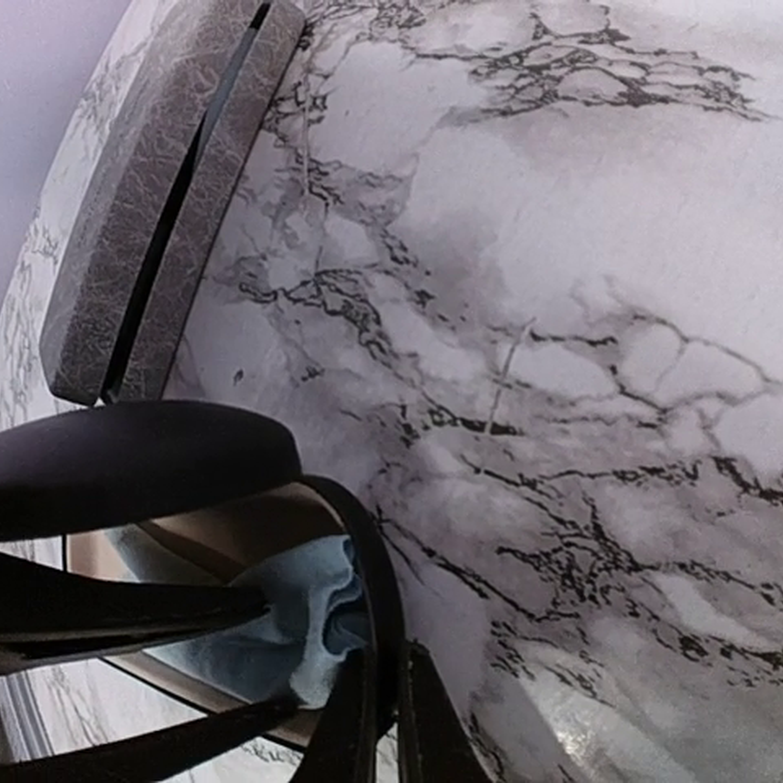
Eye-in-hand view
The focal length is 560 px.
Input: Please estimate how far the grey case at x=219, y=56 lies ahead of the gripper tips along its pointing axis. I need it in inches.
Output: For the fingertips to be even with the grey case at x=219, y=56, the arm must advance 5 inches.
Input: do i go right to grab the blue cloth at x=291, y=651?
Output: no
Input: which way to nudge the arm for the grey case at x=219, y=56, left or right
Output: Aligning the TCP with the grey case at x=219, y=56 requires a shift to the left.
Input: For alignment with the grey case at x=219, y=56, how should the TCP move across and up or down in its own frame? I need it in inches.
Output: To center the grey case at x=219, y=56 on the tool axis, the gripper moves 2 inches to the left and 5 inches up.
